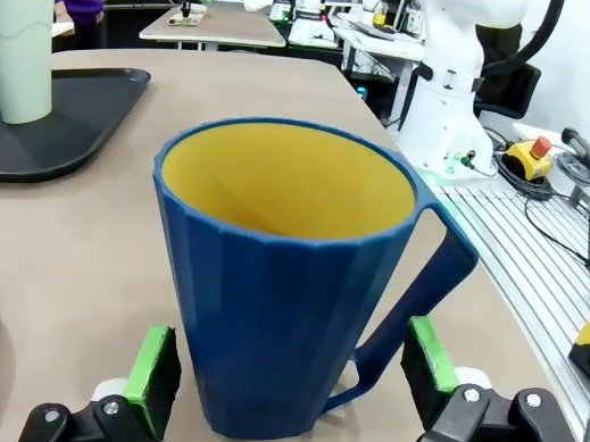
Prompt: How far away from the viewer does the spot at pixel (305, 356) sit?
Response: 11.5 centimetres.

Prompt: I want to know how far the spot at pixel (129, 361) is from the camera.
Response: 18.1 centimetres.

Prompt: If you measured straight from the spot at pixel (400, 247) to the spot at pixel (132, 165) with a ruler, what would you get?
Response: 29.4 centimetres.

Prompt: From the camera's point of view, is the spot at pixel (400, 247) or the spot at pixel (73, 150) farther away?
Response: The spot at pixel (73, 150).

Prompt: Find the depth of the spot at pixel (132, 165).
Response: 33.8 centimetres.

Prompt: Q: distance between the spot at pixel (129, 361) and the spot at pixel (73, 150)?
Response: 24.6 centimetres.

